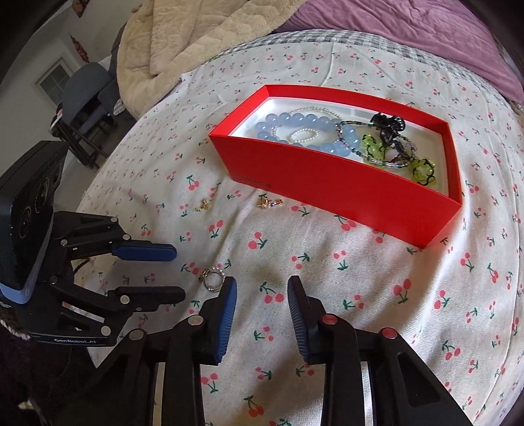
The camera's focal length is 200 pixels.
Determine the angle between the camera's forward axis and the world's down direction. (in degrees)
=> 34 degrees
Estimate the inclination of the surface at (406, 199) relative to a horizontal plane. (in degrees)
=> 85 degrees
